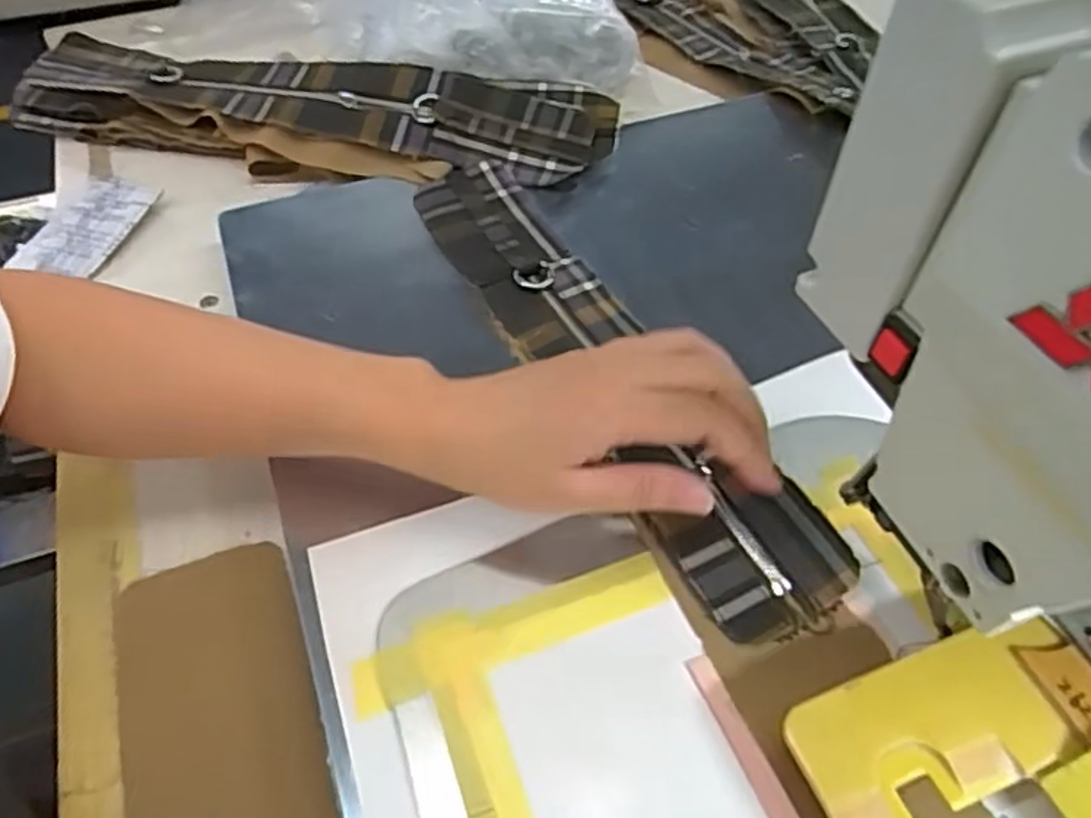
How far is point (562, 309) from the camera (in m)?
0.453
